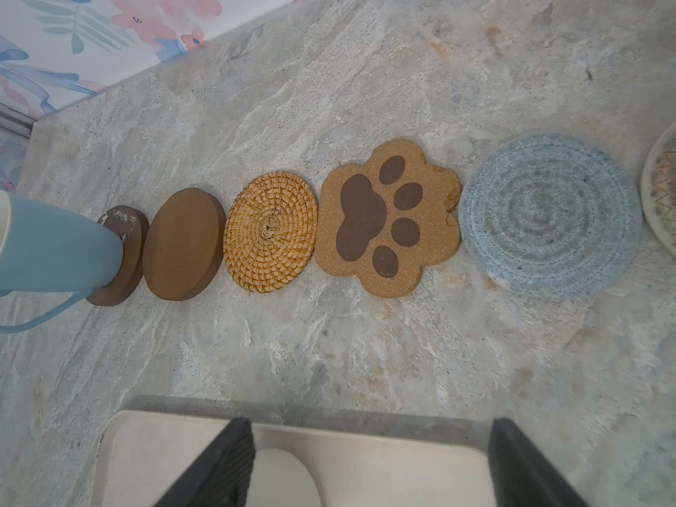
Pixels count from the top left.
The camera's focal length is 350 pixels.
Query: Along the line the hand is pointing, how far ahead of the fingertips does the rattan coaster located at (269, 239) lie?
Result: 22.4 centimetres
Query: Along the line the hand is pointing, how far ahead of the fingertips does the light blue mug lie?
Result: 21.9 centimetres
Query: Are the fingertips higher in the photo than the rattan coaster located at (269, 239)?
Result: No
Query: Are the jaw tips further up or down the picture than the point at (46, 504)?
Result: Up
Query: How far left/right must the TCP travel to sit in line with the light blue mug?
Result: Left: 29.7 centimetres
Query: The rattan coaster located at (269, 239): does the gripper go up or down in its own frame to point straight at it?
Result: Down
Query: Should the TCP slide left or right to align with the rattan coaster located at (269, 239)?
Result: Left
